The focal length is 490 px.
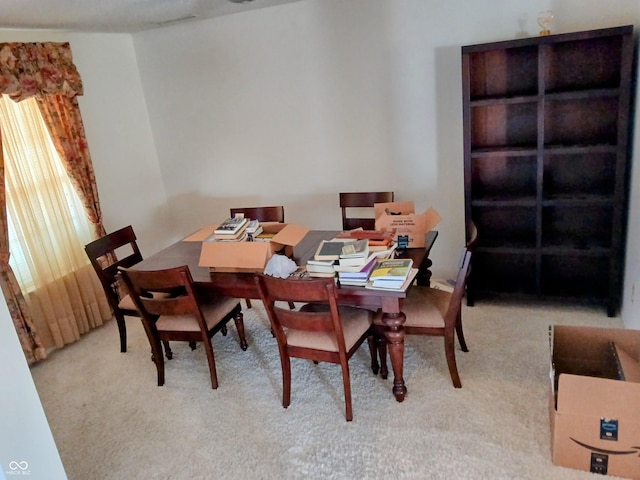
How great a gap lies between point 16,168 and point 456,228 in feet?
9.75

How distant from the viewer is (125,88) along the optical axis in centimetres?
406

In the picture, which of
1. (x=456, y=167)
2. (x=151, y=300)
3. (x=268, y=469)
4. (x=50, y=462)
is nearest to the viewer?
(x=50, y=462)

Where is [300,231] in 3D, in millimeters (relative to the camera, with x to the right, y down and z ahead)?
(-110, -48, 2781)

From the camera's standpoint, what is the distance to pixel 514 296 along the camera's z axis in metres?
3.22

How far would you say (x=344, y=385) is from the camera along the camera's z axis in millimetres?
2283

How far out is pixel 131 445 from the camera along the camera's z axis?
234cm

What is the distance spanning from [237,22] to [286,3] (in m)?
0.45

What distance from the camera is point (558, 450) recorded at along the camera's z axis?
191 cm

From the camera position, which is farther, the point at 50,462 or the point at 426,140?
the point at 426,140

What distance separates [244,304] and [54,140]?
1.72 metres

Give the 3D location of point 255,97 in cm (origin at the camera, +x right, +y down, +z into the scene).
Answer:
(-51, -113, 390)

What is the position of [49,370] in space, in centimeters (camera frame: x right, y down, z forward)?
(-170, 82, 310)

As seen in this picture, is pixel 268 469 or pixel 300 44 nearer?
pixel 268 469

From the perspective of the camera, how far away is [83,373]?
3.02m

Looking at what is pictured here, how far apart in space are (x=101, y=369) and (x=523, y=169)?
295cm

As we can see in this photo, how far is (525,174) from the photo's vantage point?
3.19 meters

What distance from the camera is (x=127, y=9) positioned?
9.25ft

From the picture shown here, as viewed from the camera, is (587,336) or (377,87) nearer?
(587,336)

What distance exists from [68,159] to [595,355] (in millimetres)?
3345

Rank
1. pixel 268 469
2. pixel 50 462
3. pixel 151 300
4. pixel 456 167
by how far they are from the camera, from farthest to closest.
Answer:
1. pixel 456 167
2. pixel 151 300
3. pixel 268 469
4. pixel 50 462

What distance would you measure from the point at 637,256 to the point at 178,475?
2.56 m

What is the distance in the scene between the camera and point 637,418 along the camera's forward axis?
176cm
